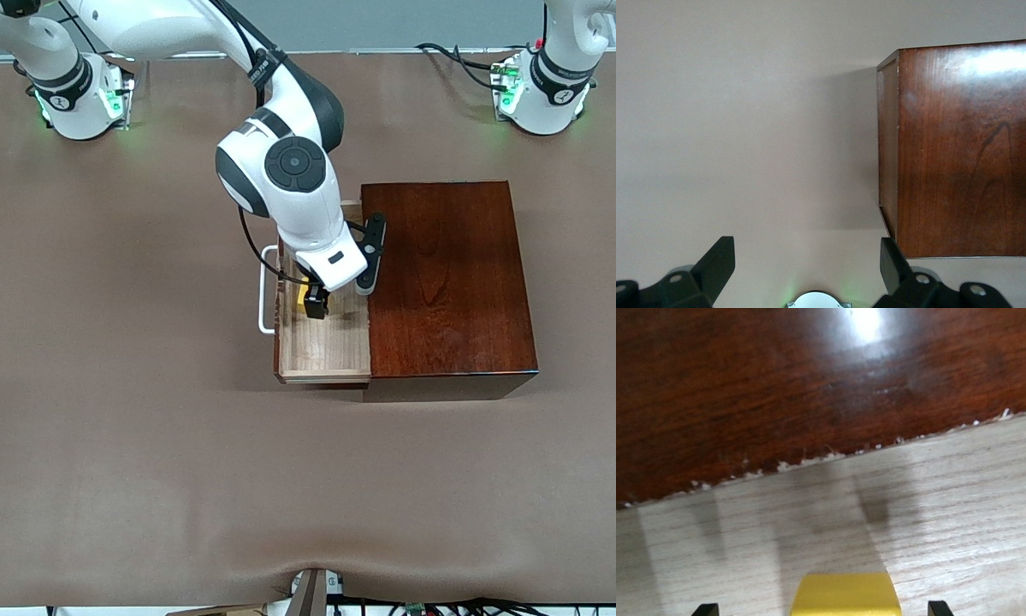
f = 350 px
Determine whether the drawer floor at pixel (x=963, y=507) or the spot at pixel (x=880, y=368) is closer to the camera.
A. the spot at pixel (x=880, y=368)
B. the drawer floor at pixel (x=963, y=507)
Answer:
A
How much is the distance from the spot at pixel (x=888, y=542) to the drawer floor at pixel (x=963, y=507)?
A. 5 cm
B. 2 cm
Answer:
A
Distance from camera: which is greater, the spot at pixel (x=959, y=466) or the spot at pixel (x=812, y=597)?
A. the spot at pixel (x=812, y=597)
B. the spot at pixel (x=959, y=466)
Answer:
B
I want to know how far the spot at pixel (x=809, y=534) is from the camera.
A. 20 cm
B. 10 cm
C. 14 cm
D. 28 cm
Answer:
A
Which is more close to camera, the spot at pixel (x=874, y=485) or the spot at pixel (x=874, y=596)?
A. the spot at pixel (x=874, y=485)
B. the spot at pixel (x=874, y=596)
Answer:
B
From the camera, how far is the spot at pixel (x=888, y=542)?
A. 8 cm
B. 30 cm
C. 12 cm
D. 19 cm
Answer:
D
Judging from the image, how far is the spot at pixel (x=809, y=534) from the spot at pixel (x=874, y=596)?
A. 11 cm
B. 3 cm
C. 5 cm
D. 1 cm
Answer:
C
